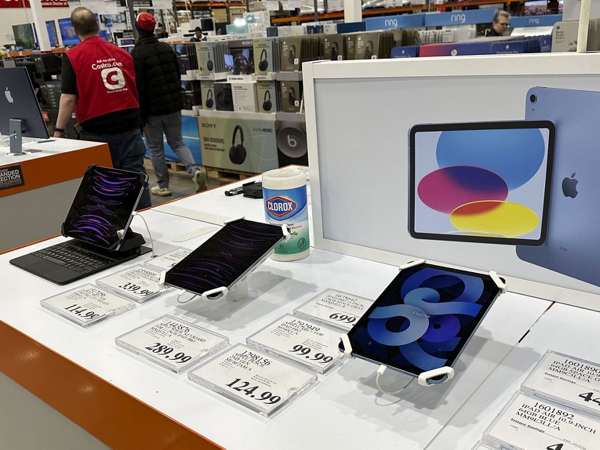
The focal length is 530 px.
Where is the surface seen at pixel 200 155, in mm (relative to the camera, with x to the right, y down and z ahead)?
(-1026, -714, 5484)

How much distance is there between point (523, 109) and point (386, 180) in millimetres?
328

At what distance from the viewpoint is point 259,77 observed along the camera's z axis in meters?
4.46

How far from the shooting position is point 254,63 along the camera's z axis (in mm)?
4459

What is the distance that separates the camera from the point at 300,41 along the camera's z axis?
407 cm

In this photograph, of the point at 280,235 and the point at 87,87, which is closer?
the point at 280,235

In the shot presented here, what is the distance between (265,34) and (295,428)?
4.76 meters

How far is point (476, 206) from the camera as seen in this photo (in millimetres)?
1019

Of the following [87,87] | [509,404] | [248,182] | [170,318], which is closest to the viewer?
[509,404]

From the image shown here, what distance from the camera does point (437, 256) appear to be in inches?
44.8

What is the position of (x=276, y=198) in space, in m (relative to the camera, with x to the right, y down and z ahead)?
(-0.05, -0.06, 1.22)

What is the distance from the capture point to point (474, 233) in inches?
40.8

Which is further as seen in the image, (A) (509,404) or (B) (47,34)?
(B) (47,34)

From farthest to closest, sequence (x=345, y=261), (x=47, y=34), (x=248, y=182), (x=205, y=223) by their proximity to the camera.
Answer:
1. (x=47, y=34)
2. (x=248, y=182)
3. (x=205, y=223)
4. (x=345, y=261)

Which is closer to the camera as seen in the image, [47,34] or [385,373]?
[385,373]

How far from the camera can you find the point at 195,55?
5.01m

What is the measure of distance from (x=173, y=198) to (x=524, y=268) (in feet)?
13.5

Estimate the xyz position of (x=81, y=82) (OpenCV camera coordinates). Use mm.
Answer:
(-1419, -926, 3493)

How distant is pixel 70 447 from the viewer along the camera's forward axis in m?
1.11

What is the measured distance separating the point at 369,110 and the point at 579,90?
1.39 ft

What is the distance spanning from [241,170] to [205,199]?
3.23 m

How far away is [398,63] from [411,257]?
0.42 meters

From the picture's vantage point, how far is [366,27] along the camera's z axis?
5.31 m
